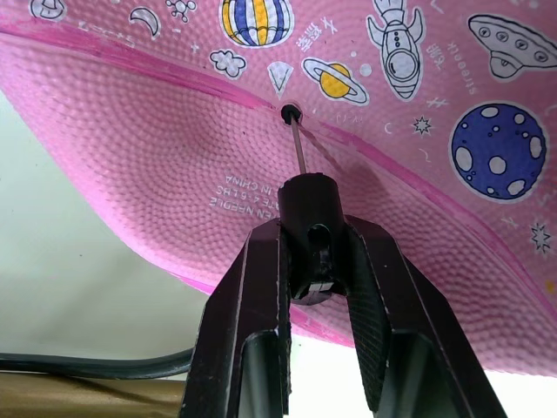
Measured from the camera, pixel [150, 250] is 10 cm away.
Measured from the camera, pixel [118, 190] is 9 cm away.
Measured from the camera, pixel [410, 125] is 10 cm away.
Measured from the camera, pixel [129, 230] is 10 cm away.
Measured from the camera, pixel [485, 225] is 9 cm away.
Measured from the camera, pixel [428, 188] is 10 cm away.
